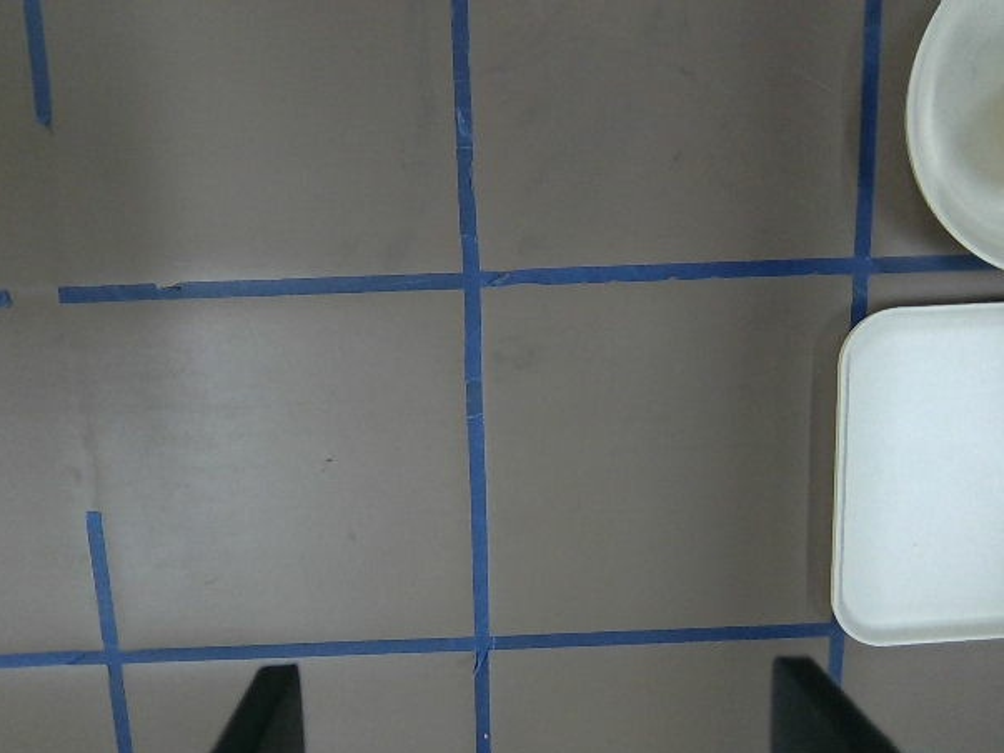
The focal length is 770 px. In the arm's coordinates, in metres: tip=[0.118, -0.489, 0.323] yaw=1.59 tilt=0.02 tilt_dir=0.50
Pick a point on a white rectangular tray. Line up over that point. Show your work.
White rectangular tray: pixel (921, 483)
Going straight down, the gripper lands at: (490, 425)
Offset right in the image ≈ 0.275 m
Offset up in the image ≈ -0.046 m
Image right, in the arm's axes = (cos(yaw), sin(yaw)) = (cos(1.59), sin(1.59)) = (-0.019, 1.000)
Image up, in the arm's axes = (-sin(yaw), cos(yaw)) = (-1.000, -0.019)
Move = offset right × image right + offset up × image up = 0.275 × (-0.019, 1.000) + (-0.046) × (-1.000, -0.019) = (0.041, 0.276) m
Target = tip + move = (0.118, -0.489) + (0.041, 0.276) = (0.159, -0.213) m
Length of the move = √(0.041² + 0.276²) = 0.279 m
Already lined up (within 0.02 m)? 0.279 ≥ 0.02, so no
